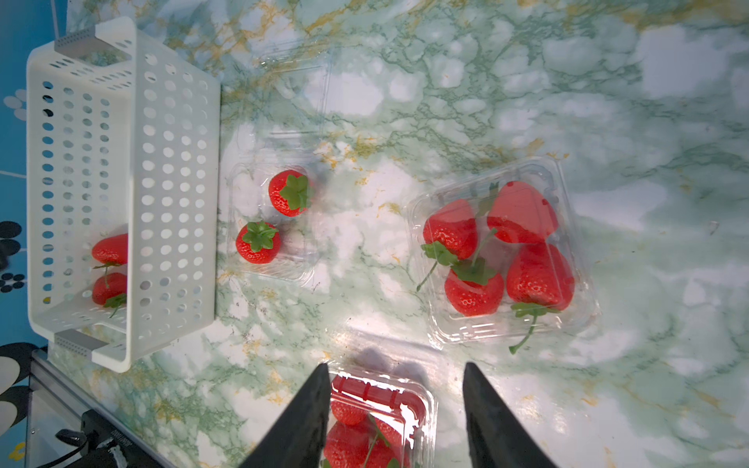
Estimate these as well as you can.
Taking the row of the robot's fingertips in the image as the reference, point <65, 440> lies below it.
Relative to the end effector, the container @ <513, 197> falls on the right.
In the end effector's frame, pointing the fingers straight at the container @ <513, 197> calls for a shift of 8 cm to the right and 3 cm up.
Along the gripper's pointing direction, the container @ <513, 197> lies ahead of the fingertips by 9 cm.
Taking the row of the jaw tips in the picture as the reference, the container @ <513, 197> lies above it.
